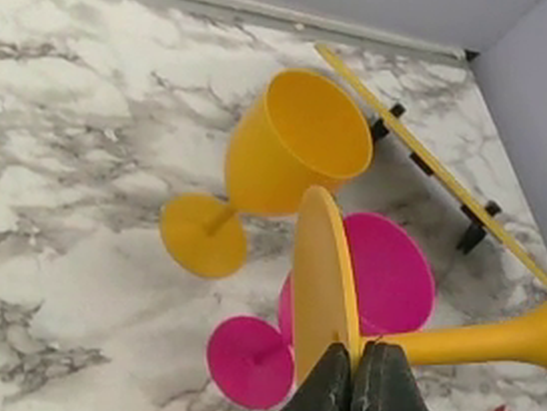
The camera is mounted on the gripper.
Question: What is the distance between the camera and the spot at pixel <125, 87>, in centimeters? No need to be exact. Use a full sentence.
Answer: Looking through the camera, the spot at pixel <125, 87> is about 68 cm away.

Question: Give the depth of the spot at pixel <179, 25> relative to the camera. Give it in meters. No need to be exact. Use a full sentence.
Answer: From the viewpoint of this photo, the spot at pixel <179, 25> is 0.75 m away.

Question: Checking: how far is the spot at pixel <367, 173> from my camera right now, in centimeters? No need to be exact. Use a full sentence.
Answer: The spot at pixel <367, 173> is at a depth of 79 cm.

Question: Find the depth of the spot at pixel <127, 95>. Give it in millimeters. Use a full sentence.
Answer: The spot at pixel <127, 95> has a depth from the camera of 671 mm.

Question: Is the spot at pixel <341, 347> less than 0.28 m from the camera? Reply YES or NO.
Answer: YES

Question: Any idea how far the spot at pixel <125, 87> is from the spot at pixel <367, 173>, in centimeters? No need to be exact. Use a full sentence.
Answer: The estimated distance from the spot at pixel <367, 173> to the spot at pixel <125, 87> is 25 cm.

